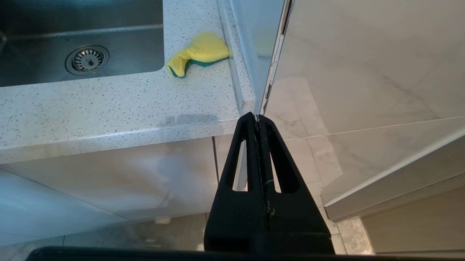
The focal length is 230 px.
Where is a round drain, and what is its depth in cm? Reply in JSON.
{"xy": [88, 59], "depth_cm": 65.0}
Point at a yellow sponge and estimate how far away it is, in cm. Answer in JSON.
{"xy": [205, 52], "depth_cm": 35.4}
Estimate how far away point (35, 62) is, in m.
0.64
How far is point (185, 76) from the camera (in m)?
0.35
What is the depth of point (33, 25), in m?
0.66
